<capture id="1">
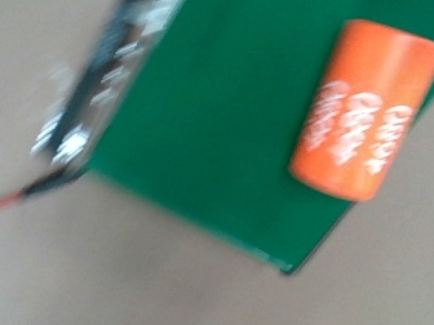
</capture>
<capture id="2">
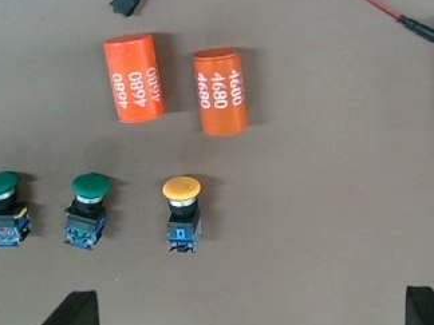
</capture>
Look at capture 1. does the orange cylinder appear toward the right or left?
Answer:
Right
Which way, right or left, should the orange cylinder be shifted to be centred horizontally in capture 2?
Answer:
Right
